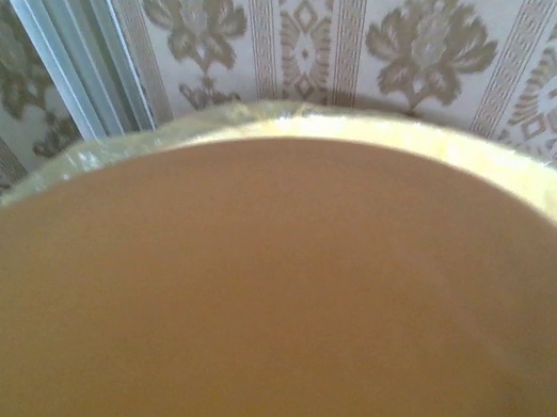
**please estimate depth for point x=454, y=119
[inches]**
10.1 inches or so.

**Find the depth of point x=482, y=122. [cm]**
That's 25.2 centimeters.

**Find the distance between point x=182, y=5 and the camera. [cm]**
It's 25.8 centimeters away.

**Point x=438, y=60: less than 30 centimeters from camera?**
Yes

